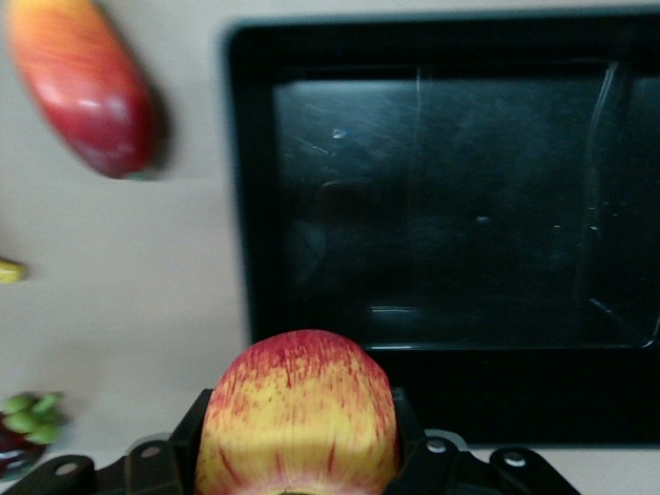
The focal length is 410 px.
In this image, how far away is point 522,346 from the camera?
1.104 feet

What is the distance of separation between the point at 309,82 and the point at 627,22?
0.18 m

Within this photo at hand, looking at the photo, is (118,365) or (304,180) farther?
(118,365)

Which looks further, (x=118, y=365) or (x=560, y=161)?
(x=118, y=365)

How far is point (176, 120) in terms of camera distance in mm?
292

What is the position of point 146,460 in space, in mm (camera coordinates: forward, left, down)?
(106, 48, 56)

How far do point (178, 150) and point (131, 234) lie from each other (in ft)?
0.26

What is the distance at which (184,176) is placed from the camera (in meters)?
0.30

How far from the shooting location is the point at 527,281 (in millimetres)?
319

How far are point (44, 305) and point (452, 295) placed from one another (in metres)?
0.34

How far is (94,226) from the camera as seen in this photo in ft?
1.05

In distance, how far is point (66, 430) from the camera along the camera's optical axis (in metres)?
0.38

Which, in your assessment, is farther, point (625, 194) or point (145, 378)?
point (145, 378)

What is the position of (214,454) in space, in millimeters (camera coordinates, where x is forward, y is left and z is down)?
(119, 34, 61)

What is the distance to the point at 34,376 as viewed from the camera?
36.4cm

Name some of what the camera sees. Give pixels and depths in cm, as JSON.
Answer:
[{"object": "black box", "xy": [245, 206], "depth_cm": 21.4}, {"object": "apple", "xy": [296, 406], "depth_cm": 12.3}, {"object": "elongated red-yellow fruit", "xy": [86, 90], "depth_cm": 23.7}]

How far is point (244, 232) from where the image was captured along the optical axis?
0.22 m
